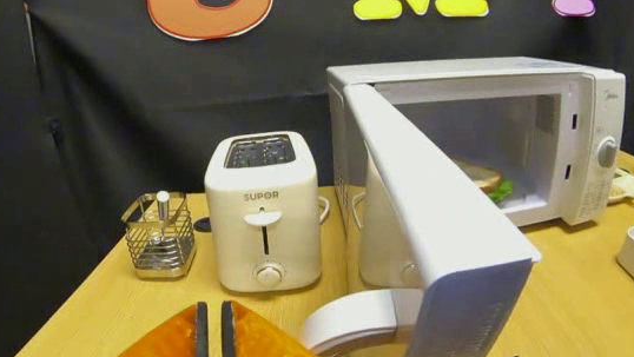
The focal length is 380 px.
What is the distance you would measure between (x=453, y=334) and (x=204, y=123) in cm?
68.4

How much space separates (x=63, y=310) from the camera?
32.8 centimetres

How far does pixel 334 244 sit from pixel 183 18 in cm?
55.4

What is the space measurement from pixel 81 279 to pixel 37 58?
57.8 centimetres

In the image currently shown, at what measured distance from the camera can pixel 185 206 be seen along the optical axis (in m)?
0.46

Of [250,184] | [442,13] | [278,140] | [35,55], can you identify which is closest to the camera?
[250,184]

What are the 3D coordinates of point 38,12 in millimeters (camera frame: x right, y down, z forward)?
(-565, -395, 552)

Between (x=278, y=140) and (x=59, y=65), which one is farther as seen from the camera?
(x=59, y=65)

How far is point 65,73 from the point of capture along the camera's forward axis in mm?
616

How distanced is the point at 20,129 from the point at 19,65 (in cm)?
14.9

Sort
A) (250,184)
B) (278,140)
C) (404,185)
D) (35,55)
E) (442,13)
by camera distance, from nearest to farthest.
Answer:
1. (404,185)
2. (250,184)
3. (278,140)
4. (35,55)
5. (442,13)

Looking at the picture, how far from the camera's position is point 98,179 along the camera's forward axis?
70.6cm

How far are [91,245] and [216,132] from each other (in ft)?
1.40

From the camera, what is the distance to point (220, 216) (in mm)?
360

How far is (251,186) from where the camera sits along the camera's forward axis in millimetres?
351

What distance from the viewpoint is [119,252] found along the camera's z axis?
0.46m

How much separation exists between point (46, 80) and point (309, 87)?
1.799 ft

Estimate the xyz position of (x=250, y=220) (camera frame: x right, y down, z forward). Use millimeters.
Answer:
(-62, 47, 354)

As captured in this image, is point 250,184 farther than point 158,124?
No

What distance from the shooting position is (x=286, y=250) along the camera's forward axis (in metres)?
0.38

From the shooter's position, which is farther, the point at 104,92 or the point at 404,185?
the point at 104,92

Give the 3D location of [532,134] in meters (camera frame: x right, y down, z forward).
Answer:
(0.314, -0.060, 0.476)

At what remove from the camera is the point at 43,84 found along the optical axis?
594 millimetres
